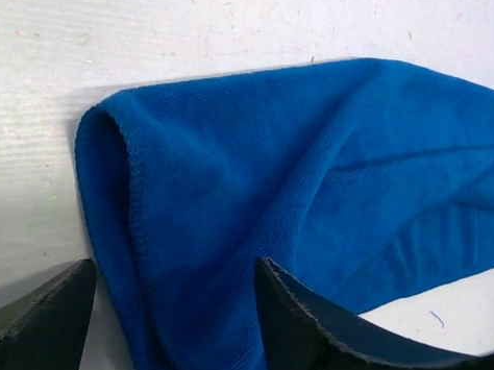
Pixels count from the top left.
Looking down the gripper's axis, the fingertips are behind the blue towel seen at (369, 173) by 7.7 centimeters.
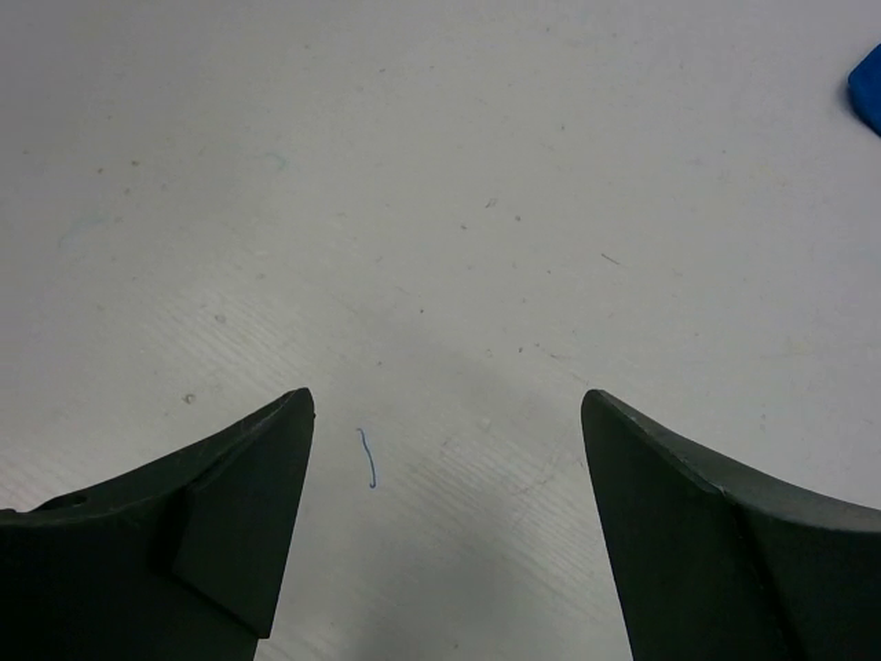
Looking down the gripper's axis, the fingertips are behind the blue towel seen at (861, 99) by 22.1 centimeters.
